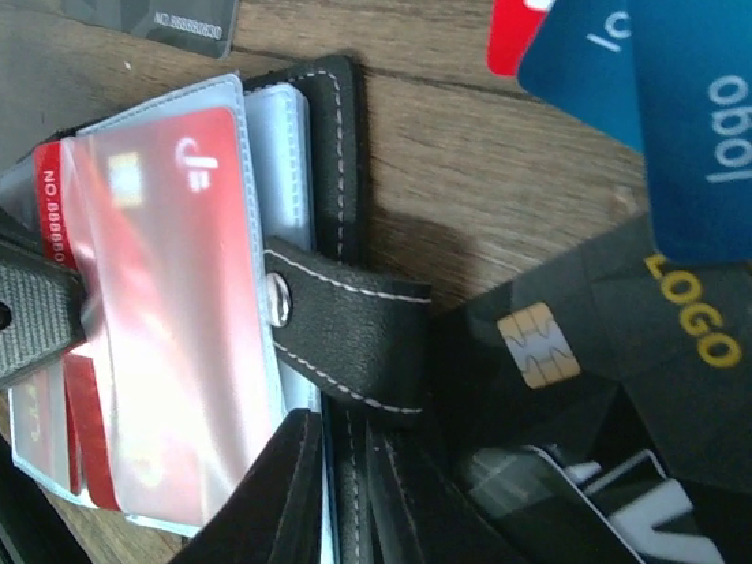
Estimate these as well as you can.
Left or right: which lateral move takes the gripper away from the blue card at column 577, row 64?
left
Which vertical direction in image space increases the gripper's clearance from the blue card?
down
